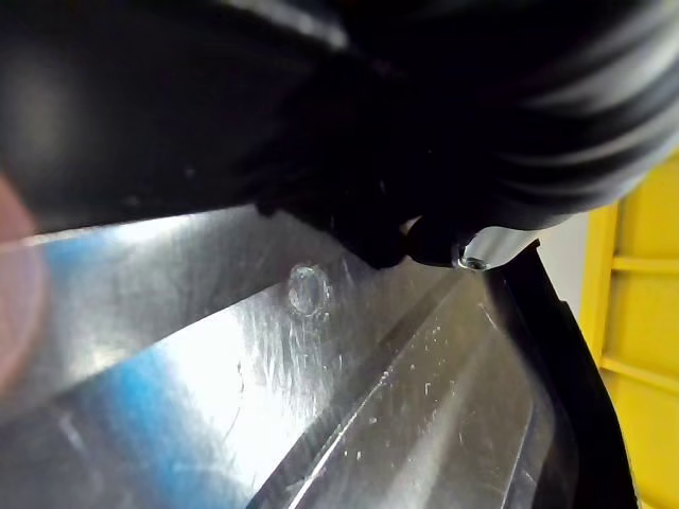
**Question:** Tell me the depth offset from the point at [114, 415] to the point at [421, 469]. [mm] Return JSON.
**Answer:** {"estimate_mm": 27}

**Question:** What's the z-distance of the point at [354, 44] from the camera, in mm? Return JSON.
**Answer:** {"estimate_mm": 65}

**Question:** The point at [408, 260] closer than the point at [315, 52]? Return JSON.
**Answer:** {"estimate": false}

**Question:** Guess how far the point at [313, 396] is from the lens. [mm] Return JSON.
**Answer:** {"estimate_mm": 89}

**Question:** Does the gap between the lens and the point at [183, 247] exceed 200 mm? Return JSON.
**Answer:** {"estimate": false}

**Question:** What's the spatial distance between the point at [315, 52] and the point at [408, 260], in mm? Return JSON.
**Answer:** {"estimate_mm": 69}

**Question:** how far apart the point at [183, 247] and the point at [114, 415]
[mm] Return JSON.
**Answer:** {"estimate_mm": 40}

